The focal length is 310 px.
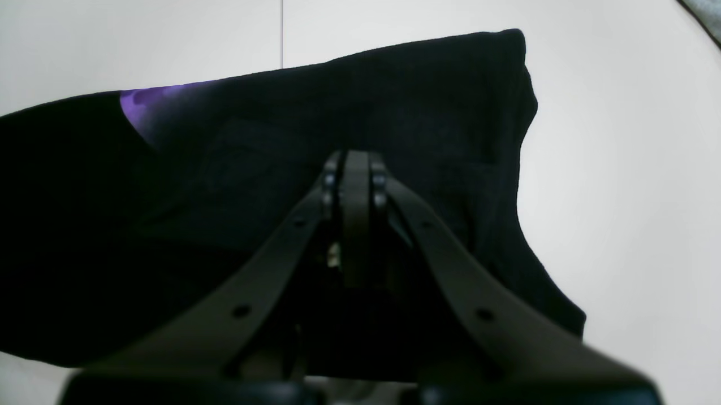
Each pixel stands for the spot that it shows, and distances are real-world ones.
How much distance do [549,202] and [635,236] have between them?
0.181 feet

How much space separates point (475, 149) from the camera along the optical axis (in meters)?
0.18

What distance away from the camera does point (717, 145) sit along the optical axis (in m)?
0.19

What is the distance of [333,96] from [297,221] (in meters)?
0.11

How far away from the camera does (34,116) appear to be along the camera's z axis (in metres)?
0.18

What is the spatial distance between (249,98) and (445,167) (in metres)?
0.12

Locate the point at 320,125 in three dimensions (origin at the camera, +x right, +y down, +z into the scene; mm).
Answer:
(-23, -45, 178)

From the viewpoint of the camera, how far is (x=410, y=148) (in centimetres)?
17.8

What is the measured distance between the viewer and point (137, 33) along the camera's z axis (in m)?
0.22

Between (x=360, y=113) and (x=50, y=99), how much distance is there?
0.23 meters

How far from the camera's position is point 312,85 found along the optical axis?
0.18 m

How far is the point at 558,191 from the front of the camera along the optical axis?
7.72 inches

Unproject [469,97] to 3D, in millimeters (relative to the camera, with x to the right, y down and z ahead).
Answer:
(64, -62, 182)

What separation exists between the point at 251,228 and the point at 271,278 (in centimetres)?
11.0

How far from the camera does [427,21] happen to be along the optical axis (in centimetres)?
21.0

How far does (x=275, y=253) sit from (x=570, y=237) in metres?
0.19

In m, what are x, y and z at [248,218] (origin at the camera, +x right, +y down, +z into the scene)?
(-0.061, 0.009, 0.170)

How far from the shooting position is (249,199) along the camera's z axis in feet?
0.56
